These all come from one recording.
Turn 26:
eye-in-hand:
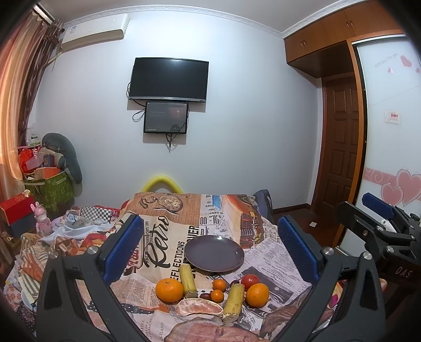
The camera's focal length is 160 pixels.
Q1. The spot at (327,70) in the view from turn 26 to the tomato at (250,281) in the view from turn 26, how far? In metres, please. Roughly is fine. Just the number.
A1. 2.4

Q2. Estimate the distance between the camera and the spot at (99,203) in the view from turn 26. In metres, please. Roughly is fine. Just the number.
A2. 1.4

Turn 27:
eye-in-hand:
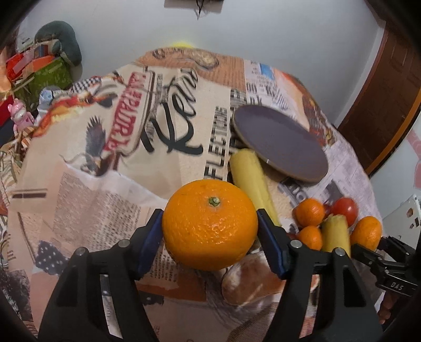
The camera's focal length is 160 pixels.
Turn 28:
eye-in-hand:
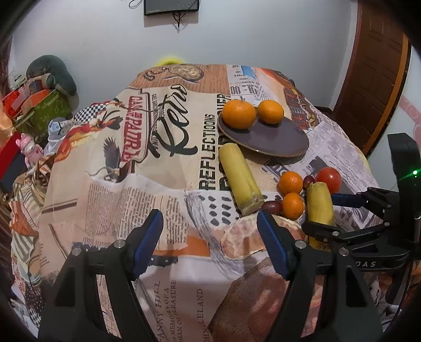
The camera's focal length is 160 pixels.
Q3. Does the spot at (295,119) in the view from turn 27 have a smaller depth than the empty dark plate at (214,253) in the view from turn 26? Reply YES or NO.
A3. YES.

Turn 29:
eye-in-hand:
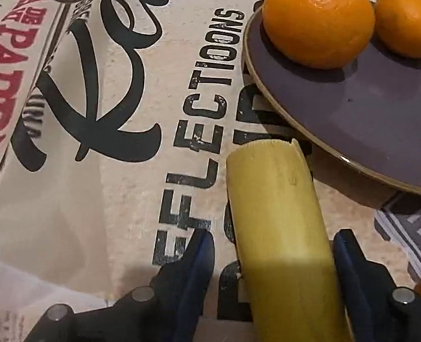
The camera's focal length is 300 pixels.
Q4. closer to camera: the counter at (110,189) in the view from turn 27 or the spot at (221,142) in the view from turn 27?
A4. counter at (110,189) in the view from turn 27

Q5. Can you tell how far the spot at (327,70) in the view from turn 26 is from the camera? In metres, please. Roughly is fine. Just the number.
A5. 1.4

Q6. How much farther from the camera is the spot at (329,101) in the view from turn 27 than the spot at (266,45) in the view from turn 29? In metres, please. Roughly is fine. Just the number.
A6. 1.3

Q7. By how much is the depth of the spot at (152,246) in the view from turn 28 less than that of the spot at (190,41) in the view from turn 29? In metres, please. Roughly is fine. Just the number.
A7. 0.1

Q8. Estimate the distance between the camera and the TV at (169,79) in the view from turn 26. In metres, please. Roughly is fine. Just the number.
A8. 1.3

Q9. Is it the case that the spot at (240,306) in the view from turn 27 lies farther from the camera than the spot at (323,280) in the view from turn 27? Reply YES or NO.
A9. YES.

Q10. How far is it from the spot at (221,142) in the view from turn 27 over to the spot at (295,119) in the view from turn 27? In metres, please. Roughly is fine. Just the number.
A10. 0.2

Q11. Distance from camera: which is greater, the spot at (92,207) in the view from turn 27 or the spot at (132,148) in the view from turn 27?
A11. spot at (132,148) in the view from turn 27

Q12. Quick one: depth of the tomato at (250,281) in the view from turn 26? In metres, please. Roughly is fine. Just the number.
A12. 0.3

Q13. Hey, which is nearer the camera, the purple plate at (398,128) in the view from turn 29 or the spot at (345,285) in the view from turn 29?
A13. spot at (345,285) in the view from turn 29

